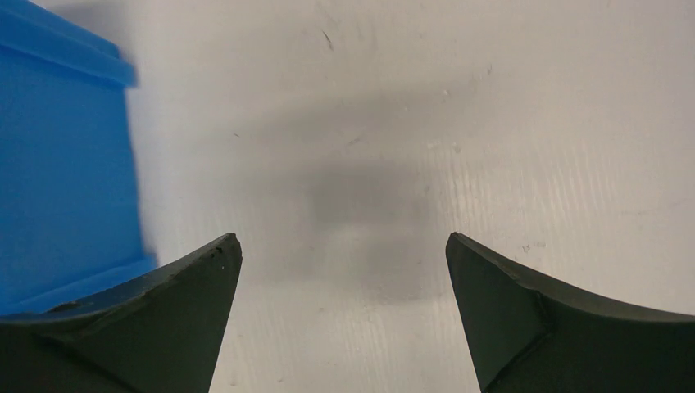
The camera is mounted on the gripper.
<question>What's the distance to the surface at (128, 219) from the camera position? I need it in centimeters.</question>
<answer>Roughly 24 centimeters.</answer>
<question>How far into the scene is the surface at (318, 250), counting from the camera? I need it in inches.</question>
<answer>10 inches from the camera.</answer>
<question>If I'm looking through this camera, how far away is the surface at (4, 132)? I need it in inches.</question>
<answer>Maybe 6 inches.</answer>
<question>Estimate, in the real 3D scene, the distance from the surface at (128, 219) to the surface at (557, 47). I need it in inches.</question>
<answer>Best guess: 12 inches.</answer>
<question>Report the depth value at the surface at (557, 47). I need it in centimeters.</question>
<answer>Roughly 22 centimeters.</answer>
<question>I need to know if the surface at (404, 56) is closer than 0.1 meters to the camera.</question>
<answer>no</answer>
